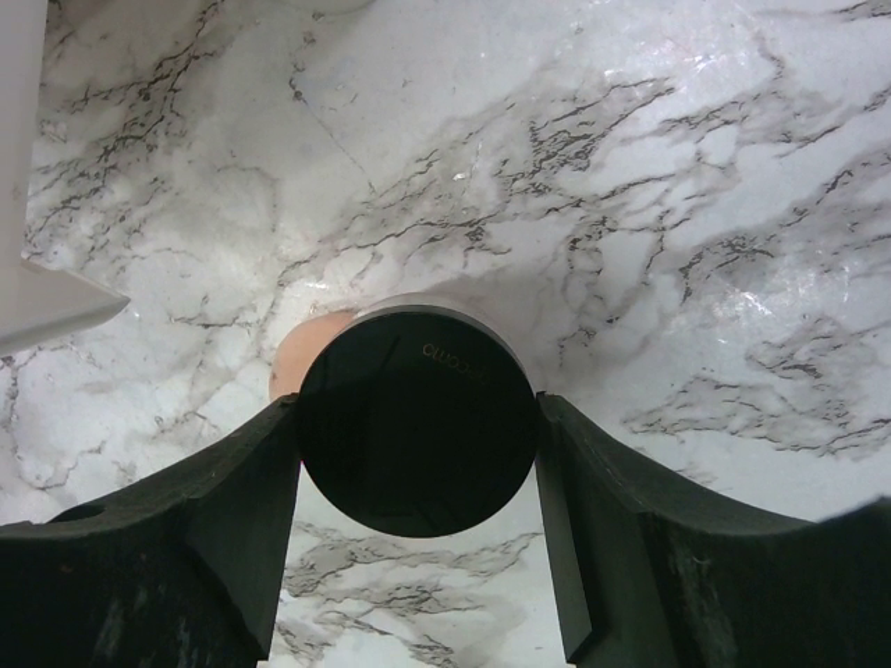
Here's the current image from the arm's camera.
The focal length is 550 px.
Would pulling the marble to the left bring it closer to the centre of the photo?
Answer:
yes
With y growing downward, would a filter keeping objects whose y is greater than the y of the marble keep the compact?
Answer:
yes
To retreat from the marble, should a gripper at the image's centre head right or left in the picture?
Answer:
left
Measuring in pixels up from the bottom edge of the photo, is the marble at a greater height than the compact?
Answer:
yes
